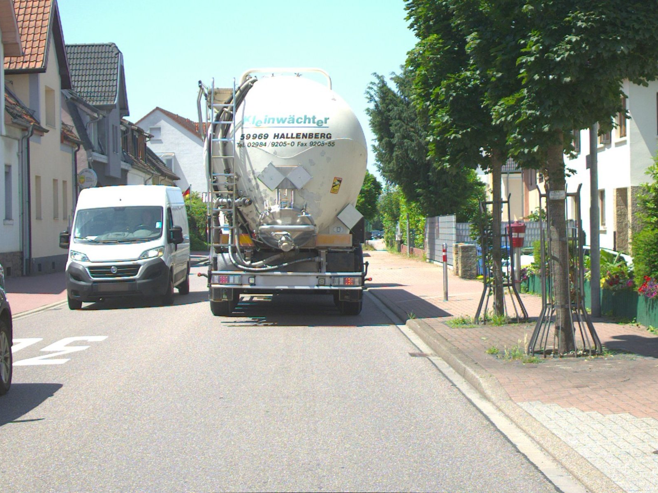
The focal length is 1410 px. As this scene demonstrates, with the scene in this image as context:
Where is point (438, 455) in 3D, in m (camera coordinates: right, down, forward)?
(0.72, 1.37, 9.32)

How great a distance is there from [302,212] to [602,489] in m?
12.9

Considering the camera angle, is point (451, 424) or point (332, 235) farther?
point (332, 235)

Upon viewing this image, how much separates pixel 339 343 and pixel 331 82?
4.68 metres

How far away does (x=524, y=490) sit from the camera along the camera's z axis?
8.02 metres

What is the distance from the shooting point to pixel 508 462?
8908mm

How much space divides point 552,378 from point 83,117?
44031 millimetres

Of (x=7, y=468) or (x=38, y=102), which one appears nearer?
(x=7, y=468)

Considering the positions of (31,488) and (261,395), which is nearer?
(31,488)

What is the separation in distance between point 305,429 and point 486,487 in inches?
101

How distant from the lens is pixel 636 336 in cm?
1683

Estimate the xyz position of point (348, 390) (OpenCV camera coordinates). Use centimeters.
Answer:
(18, 131, 1292)

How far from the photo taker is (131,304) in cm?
2785

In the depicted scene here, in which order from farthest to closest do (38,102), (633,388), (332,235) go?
(38,102) > (332,235) > (633,388)

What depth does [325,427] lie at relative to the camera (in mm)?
10621

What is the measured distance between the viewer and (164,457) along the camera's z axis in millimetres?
9033

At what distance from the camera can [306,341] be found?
60.8ft

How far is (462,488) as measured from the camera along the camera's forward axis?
8.07 m

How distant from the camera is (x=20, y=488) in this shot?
798 cm

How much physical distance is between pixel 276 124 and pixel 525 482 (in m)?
12.9

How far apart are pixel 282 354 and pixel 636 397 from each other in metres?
5.84

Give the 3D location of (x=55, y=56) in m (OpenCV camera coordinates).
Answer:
(-8.59, -5.94, 44.12)

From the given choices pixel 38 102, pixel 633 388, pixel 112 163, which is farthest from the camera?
pixel 112 163
